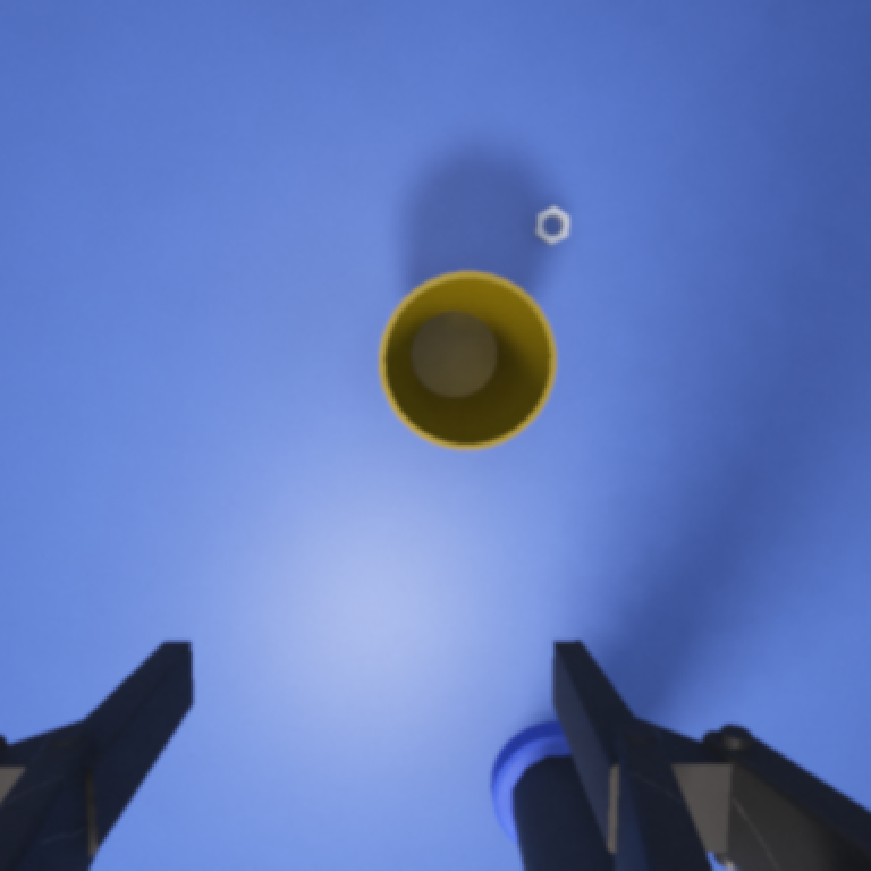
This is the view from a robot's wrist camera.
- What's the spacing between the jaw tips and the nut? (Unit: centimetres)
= 33.5
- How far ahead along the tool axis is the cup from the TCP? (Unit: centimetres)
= 29.5
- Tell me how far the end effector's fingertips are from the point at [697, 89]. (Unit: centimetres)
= 41.2
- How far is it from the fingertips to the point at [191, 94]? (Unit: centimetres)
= 38.7
